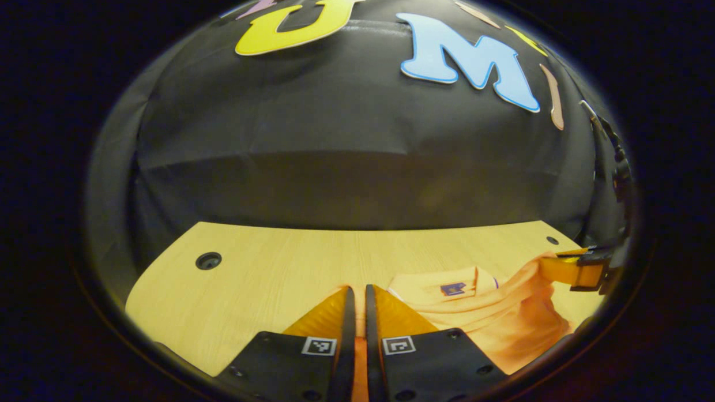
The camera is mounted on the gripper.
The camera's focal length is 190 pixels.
The image puts the collar seen at (447, 282) at a depth of 23.2 centimetres.
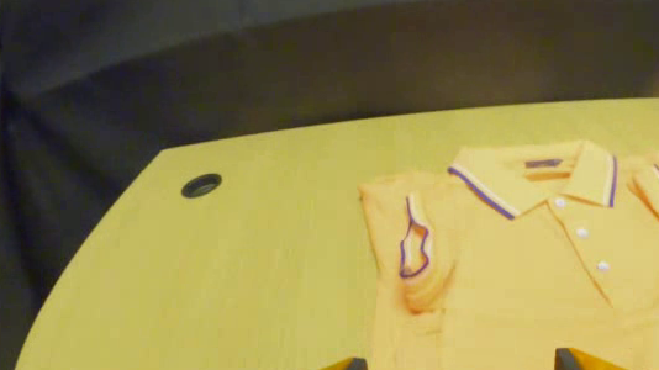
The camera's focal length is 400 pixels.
The image puts the spot at pixel (273, 329) at a depth of 26.6 centimetres.
